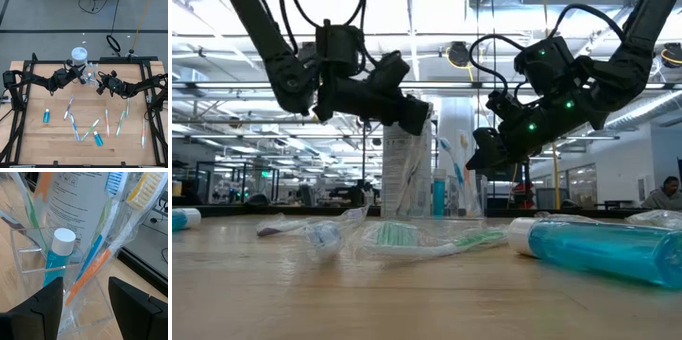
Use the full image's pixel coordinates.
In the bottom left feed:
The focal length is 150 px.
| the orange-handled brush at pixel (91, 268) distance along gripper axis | 2.6 centimetres. |
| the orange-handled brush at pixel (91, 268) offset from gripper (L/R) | Right: 0.8 centimetres. |
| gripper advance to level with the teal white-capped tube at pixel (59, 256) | 5.1 centimetres. |
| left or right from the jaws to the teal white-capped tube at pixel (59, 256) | Left. |
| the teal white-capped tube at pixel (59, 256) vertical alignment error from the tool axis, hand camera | Up: 0.1 centimetres. |
